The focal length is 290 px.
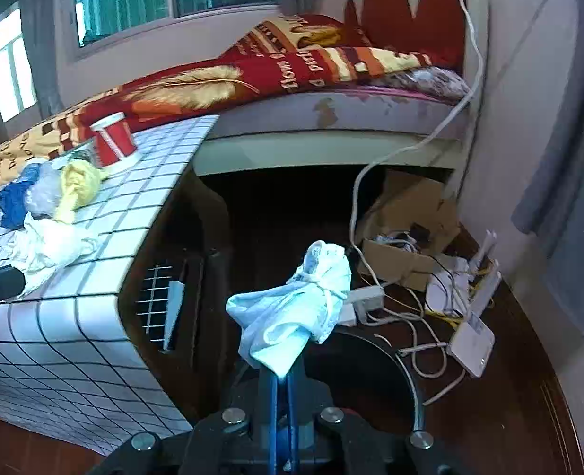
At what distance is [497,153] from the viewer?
2.145 ft

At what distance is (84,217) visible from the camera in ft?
0.857

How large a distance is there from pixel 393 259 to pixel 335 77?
1.565 ft

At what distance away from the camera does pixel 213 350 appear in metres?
0.518

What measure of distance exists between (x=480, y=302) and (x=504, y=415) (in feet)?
0.948

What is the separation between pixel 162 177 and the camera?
31.5 cm

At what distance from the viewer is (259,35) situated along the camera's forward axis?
1340 mm

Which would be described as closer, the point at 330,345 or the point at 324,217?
the point at 330,345

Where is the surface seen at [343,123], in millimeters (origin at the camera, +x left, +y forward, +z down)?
(-130, 689, -292)

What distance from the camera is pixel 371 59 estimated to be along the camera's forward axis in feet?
2.029

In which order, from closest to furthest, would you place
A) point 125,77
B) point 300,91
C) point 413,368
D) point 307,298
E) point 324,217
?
point 307,298 < point 413,368 < point 300,91 < point 324,217 < point 125,77

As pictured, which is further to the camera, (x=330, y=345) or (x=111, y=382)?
(x=330, y=345)

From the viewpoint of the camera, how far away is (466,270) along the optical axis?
752 millimetres

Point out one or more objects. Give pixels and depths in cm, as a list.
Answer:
- cardboard box (412, 212): 89.1 cm
- round black bin (407, 382): 30.4 cm

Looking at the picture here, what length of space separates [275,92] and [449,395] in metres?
0.780

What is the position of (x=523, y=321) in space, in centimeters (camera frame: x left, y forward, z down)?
(-61.7, 56.2, 18.7)

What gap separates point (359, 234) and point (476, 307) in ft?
1.294

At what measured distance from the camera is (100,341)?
0.556 ft
